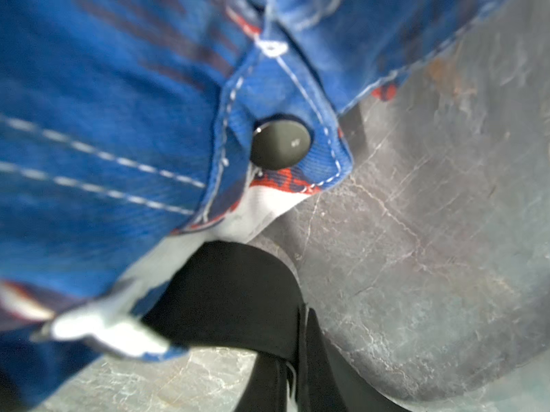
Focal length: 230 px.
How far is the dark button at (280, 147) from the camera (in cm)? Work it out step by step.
Actual size ≈ 1.5 cm
Opposite edges: (280, 170), (281, 118)
Apparent size = sqrt((281 - 280)^2 + (170 - 118)^2) = 52 px
Distance from the camera = focal length * actual size / apparent size = 230 * 1.5 / 52 = 6.6 cm
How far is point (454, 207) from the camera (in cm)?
10.2
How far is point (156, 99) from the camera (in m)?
0.045
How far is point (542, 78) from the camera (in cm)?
8.4
